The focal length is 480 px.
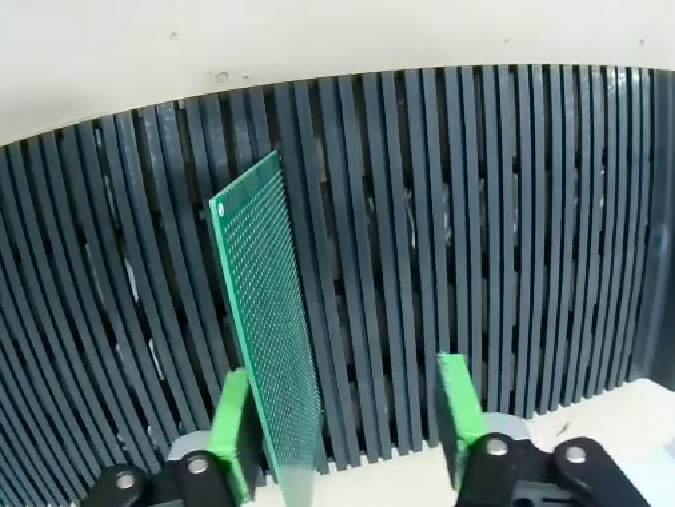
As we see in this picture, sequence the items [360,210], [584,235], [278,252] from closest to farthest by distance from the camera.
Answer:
[278,252] → [360,210] → [584,235]

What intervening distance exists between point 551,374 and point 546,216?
0.087m

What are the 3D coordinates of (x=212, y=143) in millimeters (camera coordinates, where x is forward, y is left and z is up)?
(165, 44, 39)

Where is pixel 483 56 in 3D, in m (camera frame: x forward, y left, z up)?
(0.192, -0.062, 0.086)

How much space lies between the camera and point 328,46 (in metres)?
0.181

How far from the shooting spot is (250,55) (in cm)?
17.7

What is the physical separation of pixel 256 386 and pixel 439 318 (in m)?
0.106

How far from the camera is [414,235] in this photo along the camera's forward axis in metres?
0.192

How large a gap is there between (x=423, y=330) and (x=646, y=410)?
220mm

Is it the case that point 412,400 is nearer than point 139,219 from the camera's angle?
No

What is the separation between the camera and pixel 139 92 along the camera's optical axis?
173 millimetres

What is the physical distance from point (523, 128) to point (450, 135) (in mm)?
33

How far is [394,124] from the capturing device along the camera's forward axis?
173 mm

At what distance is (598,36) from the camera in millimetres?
196

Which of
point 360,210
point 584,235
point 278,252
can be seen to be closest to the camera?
point 278,252

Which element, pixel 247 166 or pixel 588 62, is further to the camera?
pixel 588 62

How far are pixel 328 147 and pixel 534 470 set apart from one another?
126mm

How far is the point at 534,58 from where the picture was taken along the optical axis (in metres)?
0.195

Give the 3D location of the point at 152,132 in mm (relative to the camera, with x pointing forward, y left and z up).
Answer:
(160, 66, 43)

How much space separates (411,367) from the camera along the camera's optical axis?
0.683ft

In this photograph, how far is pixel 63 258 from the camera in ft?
0.552

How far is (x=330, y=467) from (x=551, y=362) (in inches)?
4.85
